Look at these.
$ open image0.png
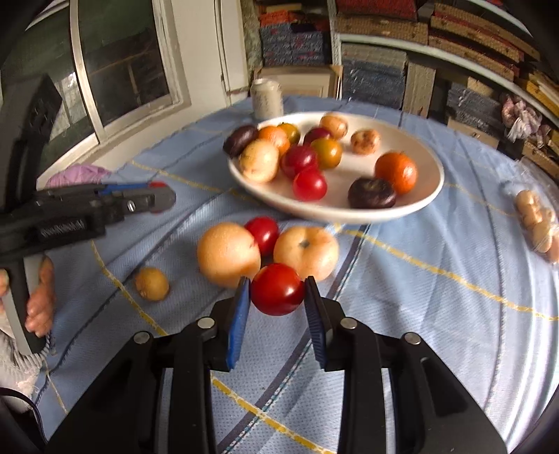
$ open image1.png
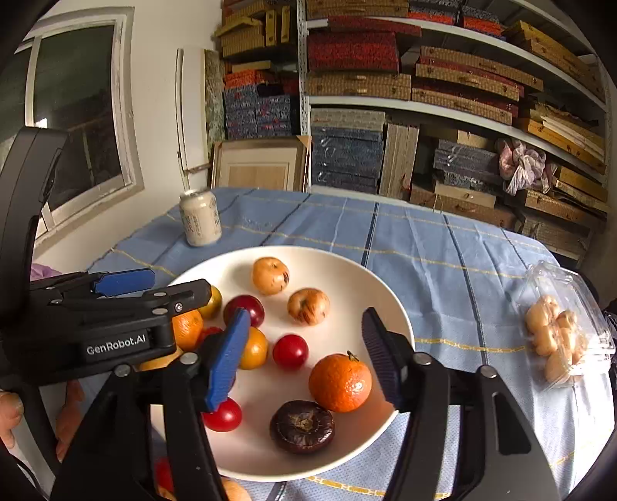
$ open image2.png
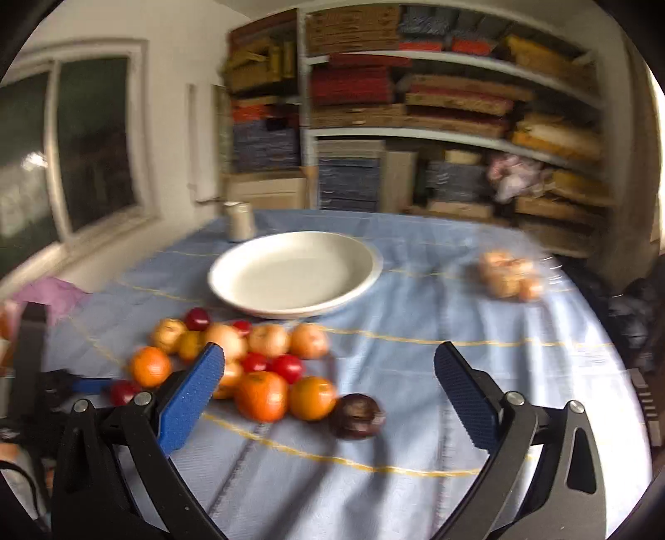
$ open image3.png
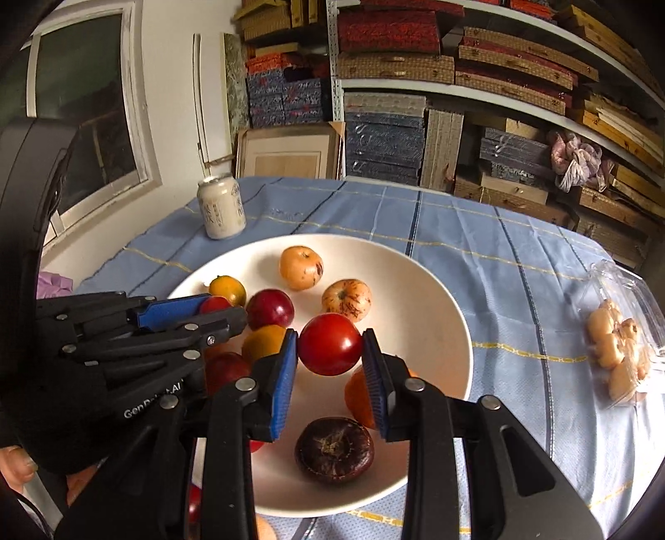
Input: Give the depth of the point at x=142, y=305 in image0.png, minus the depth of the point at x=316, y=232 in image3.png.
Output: -8.4 in
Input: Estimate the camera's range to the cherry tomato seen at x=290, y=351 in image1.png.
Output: 7.0 in
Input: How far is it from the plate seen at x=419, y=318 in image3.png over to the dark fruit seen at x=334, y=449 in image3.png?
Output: 5.1 in
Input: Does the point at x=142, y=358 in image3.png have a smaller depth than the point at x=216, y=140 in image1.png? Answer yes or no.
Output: Yes
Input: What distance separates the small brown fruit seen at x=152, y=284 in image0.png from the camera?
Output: 5.5 in
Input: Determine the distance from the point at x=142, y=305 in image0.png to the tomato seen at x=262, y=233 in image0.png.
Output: 4.7 in
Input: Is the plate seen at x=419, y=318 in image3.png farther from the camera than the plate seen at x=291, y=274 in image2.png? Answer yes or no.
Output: No
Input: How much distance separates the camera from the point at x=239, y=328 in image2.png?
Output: 10.6 in
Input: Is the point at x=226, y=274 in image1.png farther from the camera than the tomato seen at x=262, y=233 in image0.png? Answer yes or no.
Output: Yes
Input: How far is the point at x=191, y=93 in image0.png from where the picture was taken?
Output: 42.7 in
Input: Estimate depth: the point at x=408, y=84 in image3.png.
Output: 33.4 in
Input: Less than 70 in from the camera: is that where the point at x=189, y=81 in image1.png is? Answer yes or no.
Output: Yes
